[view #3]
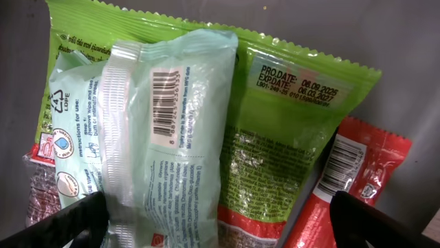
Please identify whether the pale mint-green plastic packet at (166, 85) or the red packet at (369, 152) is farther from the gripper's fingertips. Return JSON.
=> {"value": "red packet"}
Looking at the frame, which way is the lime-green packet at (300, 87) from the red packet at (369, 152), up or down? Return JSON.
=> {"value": "up"}
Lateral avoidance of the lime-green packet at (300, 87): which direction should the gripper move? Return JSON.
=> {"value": "left"}
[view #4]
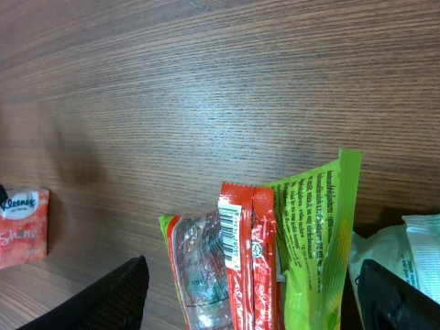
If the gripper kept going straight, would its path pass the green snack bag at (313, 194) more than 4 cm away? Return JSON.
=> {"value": false}
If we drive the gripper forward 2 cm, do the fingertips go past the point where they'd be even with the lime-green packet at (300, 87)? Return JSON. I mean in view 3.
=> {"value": true}
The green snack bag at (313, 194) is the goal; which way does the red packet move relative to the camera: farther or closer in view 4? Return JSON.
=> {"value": "closer"}
